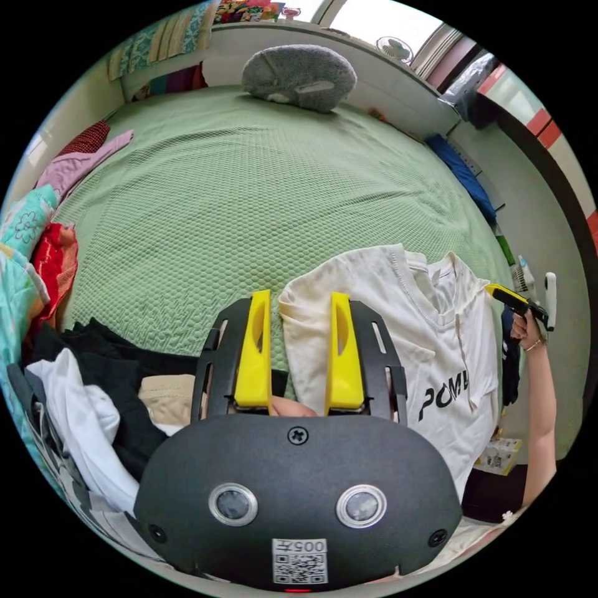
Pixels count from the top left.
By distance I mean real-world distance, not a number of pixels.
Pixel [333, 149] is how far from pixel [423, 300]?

About 345 mm, straight-line.

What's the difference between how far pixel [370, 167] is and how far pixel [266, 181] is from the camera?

Estimated 101 mm.

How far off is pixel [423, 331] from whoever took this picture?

191 mm from the camera.

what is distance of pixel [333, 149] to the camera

Estimated at 282 mm.

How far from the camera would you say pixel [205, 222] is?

About 161 mm from the camera.

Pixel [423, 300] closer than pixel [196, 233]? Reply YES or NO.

NO

